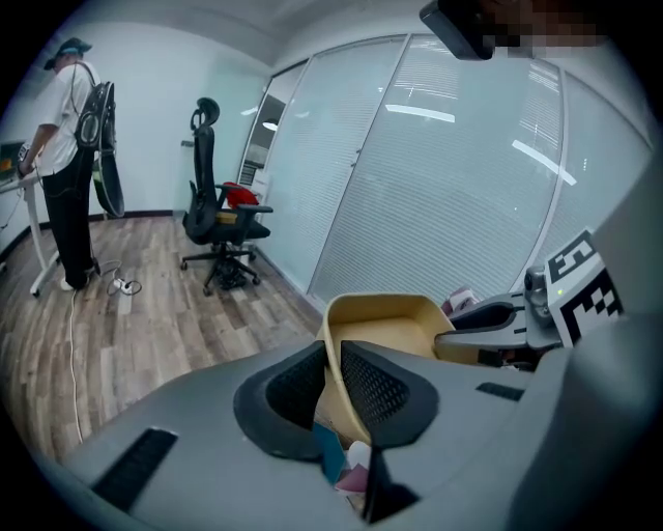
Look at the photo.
How far does the black office chair @ (223, 222) lie from the point of view of this shot (cm)? No need to be exact. 93cm.
What's the 3D distance pixel (323, 136) to the black office chair @ (223, 222) (cm)? No need to be exact. 95cm.
camera to pixel (197, 240) distance pls
Use cm. No need to be exact. 78cm.
Which of pixel (264, 126) or pixel (289, 163) is the shorter distance from the camera? Pixel (289, 163).
For this image, determine the depth of pixel (323, 136). Use cm. No need to be exact. 97cm.
Roughly how far is pixel (210, 227) from pixel (398, 298) in the actual scene (cm)? No need to be exact. 101cm.
From the camera's point of view, is pixel (378, 179) more than 200cm away? True or false? False.
Work out how far pixel (398, 298) is from the camera's viewpoint. Use cm. No need to be exact. 15cm.
